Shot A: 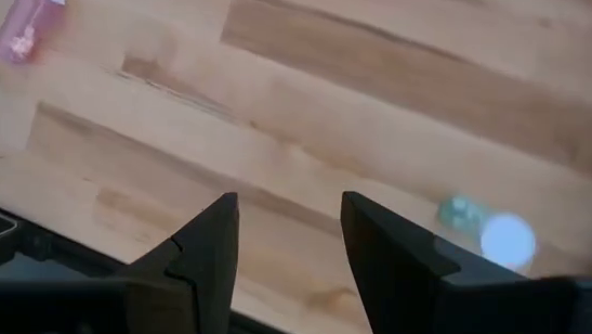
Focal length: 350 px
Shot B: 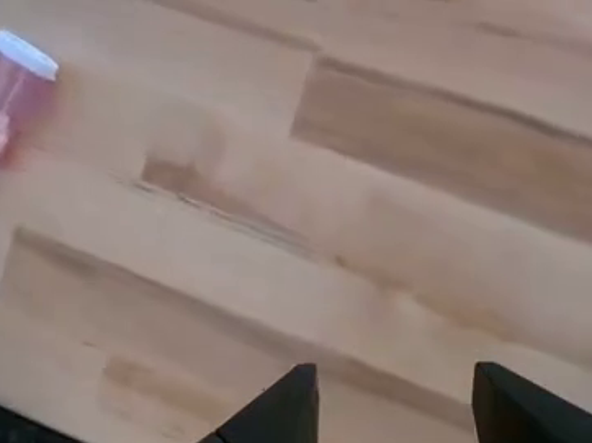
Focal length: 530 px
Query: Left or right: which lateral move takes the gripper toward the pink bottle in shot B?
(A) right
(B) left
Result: B
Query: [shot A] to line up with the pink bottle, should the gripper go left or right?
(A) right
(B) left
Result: B
